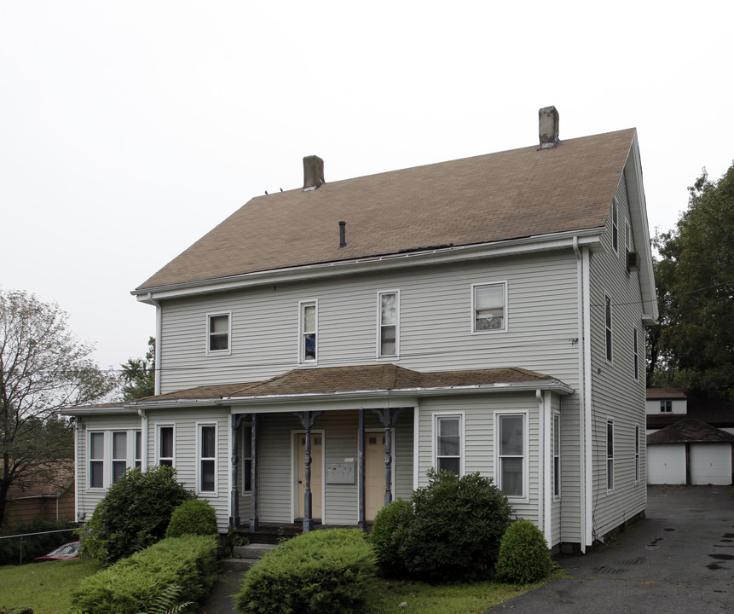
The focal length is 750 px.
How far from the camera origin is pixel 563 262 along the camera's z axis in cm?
1535

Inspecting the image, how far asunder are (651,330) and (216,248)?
36887 mm

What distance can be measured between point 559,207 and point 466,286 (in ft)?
8.80

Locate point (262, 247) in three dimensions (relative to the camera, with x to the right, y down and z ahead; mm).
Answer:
(-2838, -1617, 20594)

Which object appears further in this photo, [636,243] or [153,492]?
[636,243]

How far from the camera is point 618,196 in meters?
18.8

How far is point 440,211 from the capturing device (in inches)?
742

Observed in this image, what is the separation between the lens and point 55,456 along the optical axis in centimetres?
3148

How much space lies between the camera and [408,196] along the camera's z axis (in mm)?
20875

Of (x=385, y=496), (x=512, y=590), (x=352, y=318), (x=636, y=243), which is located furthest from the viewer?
(x=636, y=243)

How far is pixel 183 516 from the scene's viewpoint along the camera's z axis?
1562 cm

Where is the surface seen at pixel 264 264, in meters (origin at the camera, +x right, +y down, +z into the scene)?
(-2.60, -1.07, 19.19)

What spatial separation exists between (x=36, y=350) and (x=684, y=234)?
31.2m

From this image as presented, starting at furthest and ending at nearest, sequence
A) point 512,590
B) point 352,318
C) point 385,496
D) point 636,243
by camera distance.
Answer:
1. point 636,243
2. point 352,318
3. point 385,496
4. point 512,590

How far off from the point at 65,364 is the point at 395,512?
76.1 feet

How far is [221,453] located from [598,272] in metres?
9.26

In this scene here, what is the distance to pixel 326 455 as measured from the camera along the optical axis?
57.5 feet

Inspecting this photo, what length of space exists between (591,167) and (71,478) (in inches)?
1042

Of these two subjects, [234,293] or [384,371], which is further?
[234,293]

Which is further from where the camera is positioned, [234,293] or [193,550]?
[234,293]

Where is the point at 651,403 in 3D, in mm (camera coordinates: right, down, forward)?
(17191, 5842, 45562)

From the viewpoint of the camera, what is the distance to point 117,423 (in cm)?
1998

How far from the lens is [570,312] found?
1515 centimetres
